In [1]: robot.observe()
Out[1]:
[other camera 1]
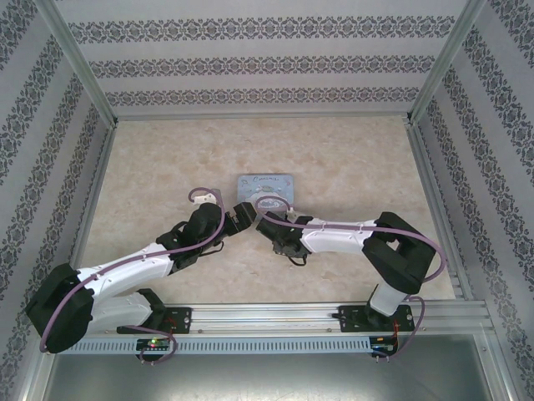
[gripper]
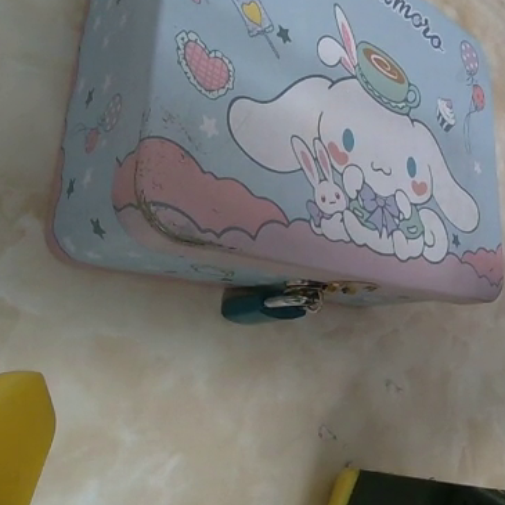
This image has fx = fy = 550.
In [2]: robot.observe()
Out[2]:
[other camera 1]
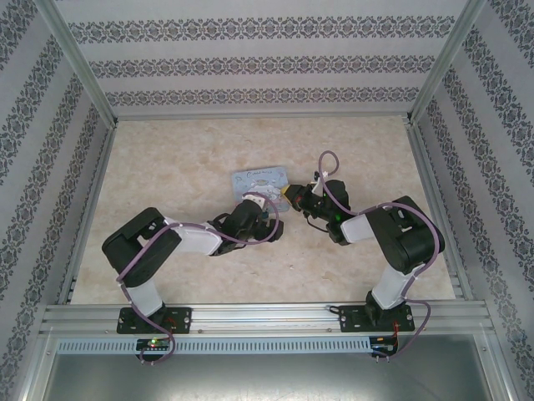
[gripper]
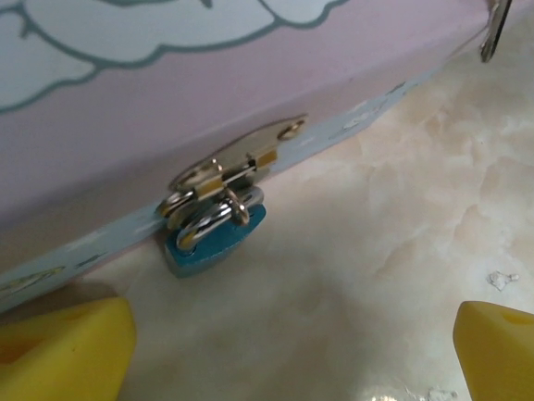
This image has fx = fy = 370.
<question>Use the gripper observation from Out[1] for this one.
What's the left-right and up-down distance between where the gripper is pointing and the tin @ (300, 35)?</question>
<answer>Left 0.8 cm and up 4.4 cm</answer>
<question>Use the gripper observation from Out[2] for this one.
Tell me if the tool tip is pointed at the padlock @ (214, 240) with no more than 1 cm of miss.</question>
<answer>No</answer>
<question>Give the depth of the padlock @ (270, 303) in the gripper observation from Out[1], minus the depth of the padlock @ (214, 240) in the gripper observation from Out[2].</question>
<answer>11.2 cm</answer>
